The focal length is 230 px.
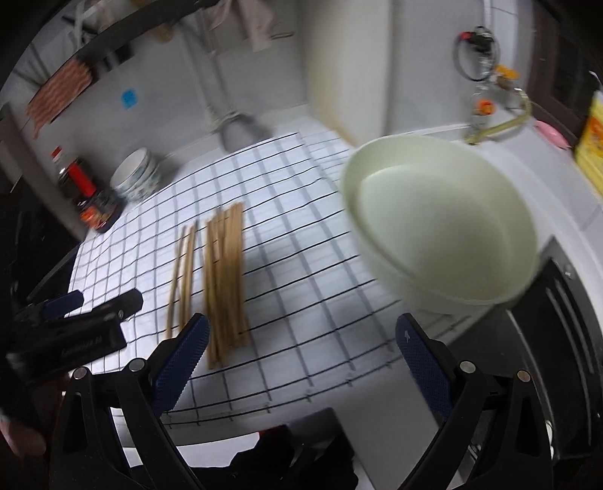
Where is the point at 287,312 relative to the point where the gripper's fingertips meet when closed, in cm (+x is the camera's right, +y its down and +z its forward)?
(-1.9, 3.1, 14.3)

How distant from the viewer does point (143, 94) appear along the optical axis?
0.322 m

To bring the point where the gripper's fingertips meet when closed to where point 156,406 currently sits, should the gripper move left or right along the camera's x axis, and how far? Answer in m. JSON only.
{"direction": "left", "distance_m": 0.051}

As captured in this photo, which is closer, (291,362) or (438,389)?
(438,389)

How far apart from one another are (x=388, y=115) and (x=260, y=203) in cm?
27.1

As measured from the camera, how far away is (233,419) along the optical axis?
0.208 metres

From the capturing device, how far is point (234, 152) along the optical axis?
0.434 meters

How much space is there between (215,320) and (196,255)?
11.8 centimetres

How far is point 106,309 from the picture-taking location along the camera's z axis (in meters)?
0.102

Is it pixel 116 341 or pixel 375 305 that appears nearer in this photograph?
pixel 116 341

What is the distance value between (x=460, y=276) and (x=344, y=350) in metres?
0.170

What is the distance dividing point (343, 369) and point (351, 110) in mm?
430

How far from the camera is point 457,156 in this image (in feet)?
0.993

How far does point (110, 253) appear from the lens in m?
0.374

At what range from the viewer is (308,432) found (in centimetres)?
19.6

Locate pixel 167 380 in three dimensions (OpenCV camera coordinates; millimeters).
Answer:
(-50, 46, 67)

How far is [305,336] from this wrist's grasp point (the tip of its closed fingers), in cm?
13.5

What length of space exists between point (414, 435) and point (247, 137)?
57.0cm

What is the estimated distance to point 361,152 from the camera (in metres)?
0.303

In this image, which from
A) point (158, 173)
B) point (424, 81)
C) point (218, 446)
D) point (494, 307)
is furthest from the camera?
point (158, 173)

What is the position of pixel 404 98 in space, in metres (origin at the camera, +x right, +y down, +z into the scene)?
(0.185, -0.285, 0.317)

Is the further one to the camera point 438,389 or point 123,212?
point 123,212

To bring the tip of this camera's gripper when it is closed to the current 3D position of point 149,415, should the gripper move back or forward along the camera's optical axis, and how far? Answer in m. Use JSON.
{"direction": "back", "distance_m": 0.086}

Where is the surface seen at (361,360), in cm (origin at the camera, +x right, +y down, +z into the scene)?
(6.5, 11.3, 22.9)

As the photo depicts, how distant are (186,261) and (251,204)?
0.142 meters

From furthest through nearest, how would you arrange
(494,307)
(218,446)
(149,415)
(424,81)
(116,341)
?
(424,81) > (494,307) > (218,446) > (116,341) > (149,415)

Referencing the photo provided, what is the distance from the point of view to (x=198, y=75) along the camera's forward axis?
35.2cm
